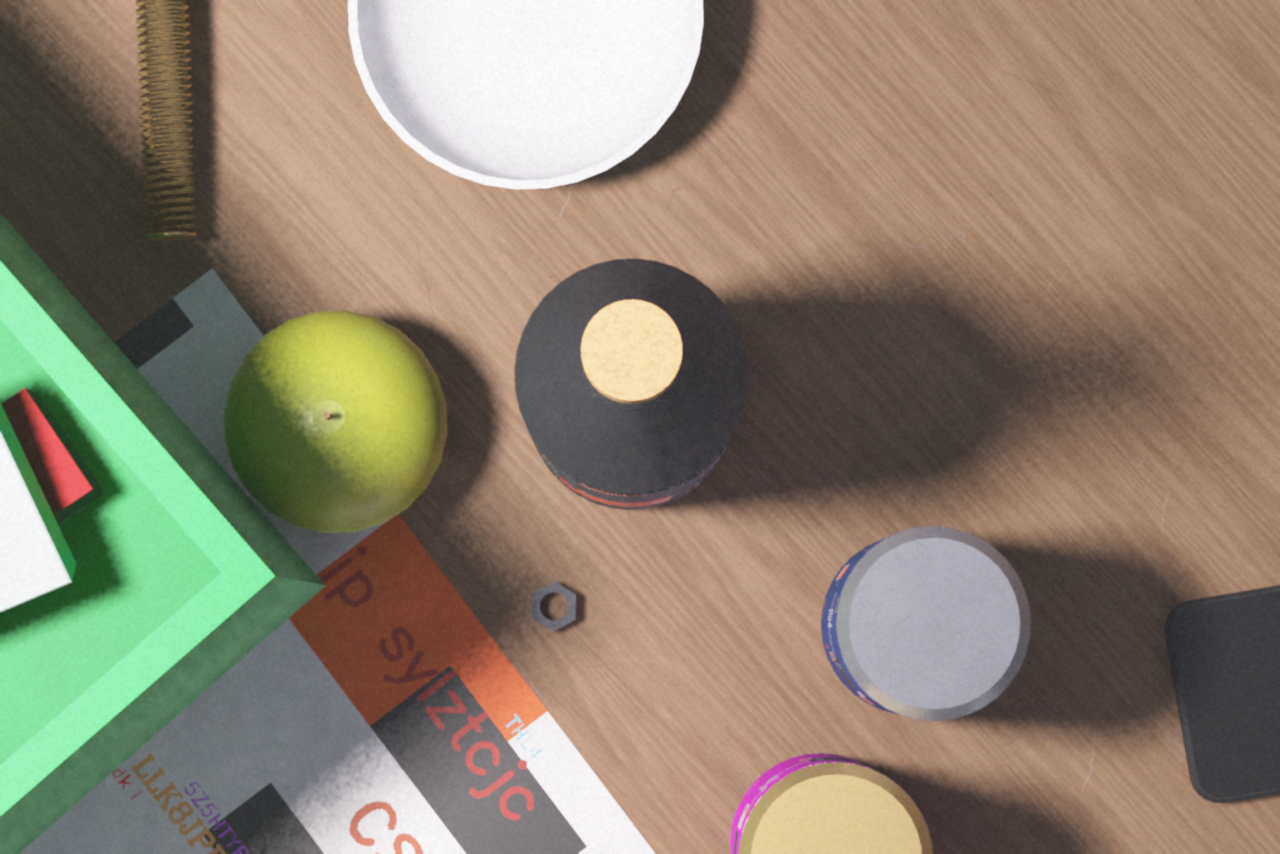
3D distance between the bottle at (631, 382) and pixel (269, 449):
0.9 ft
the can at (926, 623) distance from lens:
4.6 ft
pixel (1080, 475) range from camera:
5.0 ft
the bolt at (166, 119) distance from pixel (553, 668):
0.8 ft
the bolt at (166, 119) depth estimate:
4.9 ft
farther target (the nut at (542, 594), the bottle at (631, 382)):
The nut
